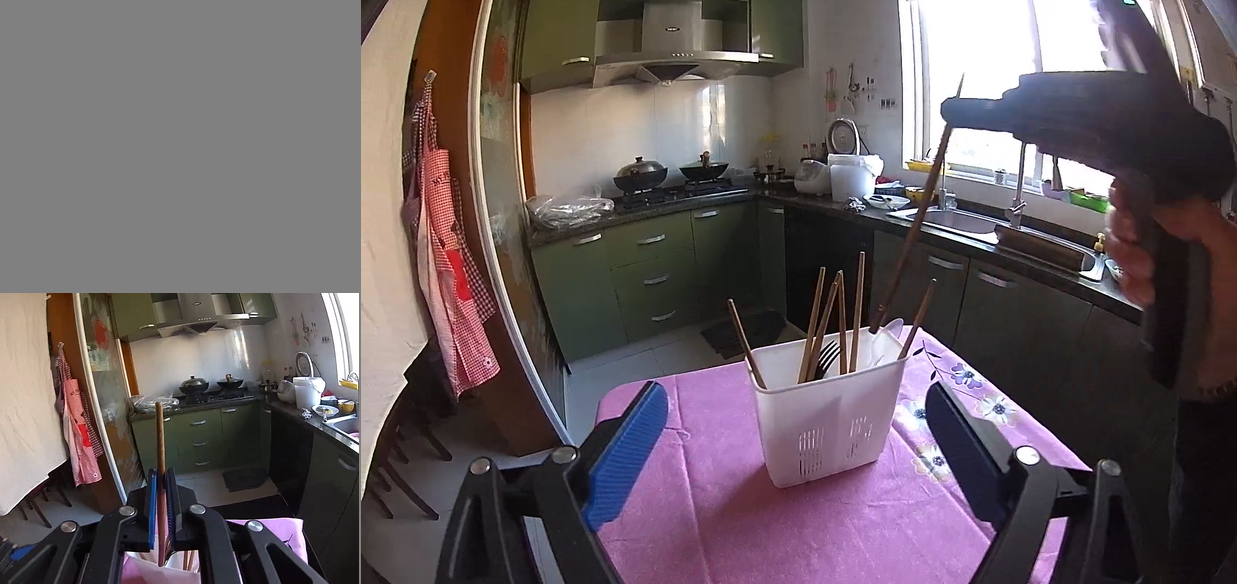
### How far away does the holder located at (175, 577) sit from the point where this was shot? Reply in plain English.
Seen from the camera, the holder located at (175, 577) lies at a depth of 0.26 metres.

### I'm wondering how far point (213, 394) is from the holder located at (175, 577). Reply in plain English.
A string stretched from the holder located at (175, 577) to point (213, 394) would measure 1.94 metres.

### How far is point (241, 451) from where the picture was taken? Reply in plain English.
Judging by eye, point (241, 451) is 1.89 metres from the camera.

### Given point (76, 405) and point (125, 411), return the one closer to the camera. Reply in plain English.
Of point (76, 405) and point (125, 411), nearest the camera position is point (76, 405).

